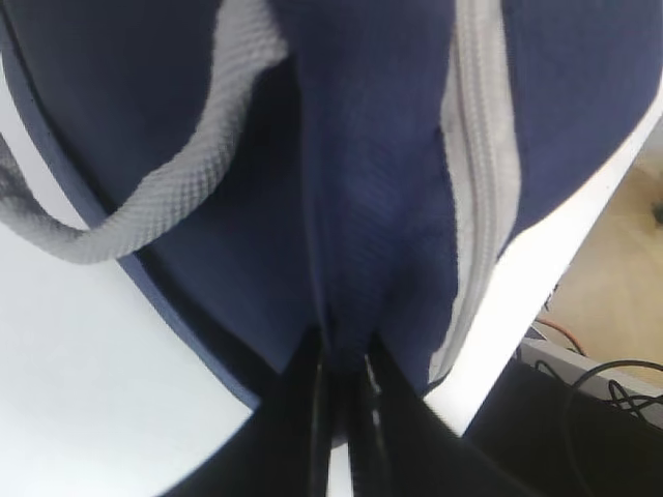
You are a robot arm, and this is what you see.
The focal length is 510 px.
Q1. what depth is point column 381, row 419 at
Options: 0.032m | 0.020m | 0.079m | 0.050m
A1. 0.079m

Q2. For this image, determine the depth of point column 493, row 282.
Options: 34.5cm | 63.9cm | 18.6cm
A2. 34.5cm

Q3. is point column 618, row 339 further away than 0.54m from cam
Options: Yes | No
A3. Yes

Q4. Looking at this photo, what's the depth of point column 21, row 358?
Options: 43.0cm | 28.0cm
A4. 28.0cm

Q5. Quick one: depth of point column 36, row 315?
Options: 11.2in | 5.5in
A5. 11.2in

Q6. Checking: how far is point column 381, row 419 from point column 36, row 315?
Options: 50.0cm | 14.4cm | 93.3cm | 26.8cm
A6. 26.8cm

